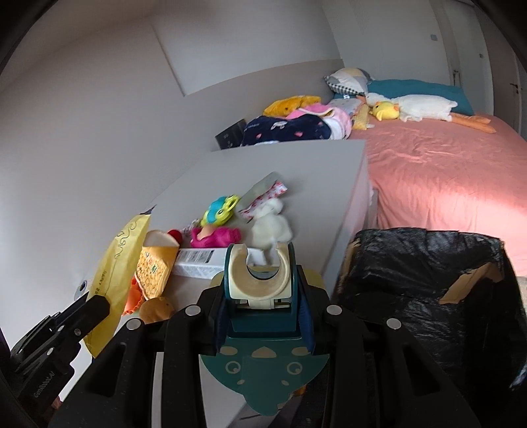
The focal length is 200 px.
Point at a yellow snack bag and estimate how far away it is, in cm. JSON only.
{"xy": [116, 269], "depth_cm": 12.0}
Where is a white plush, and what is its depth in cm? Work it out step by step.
Location: (271, 227)
Opposite edges: (252, 229), (285, 218)
Size in pixels = √((285 − 252)² + (229 − 218)²) = 35 px
Actual size ≈ 4.1 cm
Depth = focal length × actual size ÷ size in pixels = 200 × 4.1 ÷ 35 = 23.4 cm
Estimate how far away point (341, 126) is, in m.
0.812
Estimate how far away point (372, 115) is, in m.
1.180
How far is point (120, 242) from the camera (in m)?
0.126
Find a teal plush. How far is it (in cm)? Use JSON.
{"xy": [392, 88], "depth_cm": 115.4}
